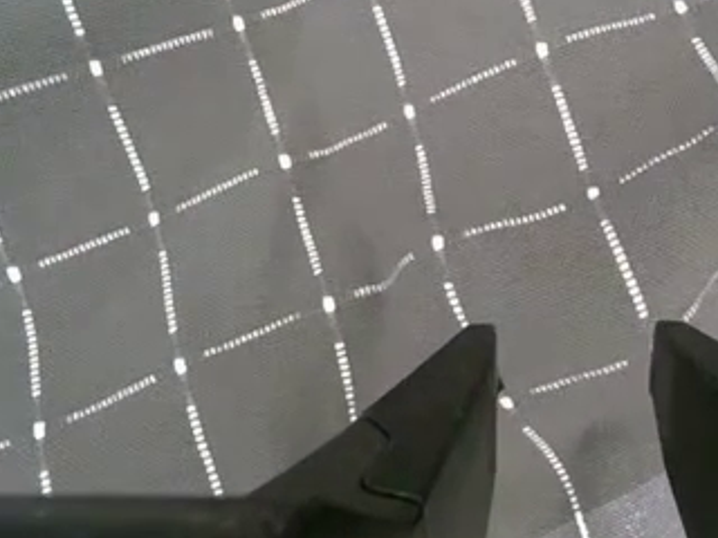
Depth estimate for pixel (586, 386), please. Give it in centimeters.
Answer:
roughly 16.0 cm
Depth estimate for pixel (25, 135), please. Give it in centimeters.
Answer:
roughly 20.1 cm
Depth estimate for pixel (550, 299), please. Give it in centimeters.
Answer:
roughly 16.4 cm
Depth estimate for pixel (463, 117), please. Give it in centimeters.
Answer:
roughly 17.6 cm
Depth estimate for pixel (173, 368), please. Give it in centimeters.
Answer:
roughly 18.3 cm
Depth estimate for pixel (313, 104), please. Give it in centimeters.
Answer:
roughly 18.6 cm
